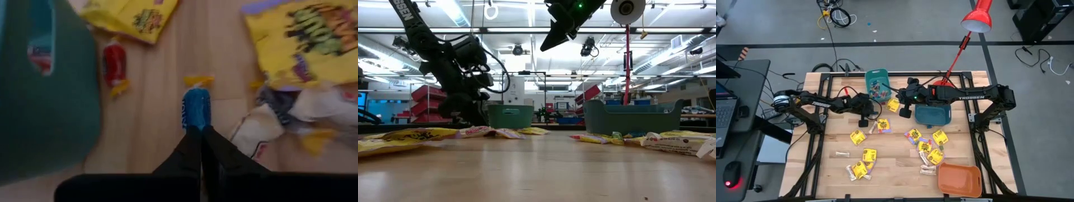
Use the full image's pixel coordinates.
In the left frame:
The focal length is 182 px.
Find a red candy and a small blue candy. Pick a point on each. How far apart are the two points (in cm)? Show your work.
Red candy: pixel (115, 63), depth ≈ 13.6 cm
Small blue candy: pixel (195, 109), depth ≈ 11.2 cm
Offset across the image ≈ 6.7 cm
Depth offset = 13.6 - 11.2 = 2.4 cm
Total distance = √(offset across the image² + depth offset²) = √(6.7² + 2.4²) = 7.1 cm
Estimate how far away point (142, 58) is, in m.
0.14
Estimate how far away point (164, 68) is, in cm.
13.6
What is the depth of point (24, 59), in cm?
7.8
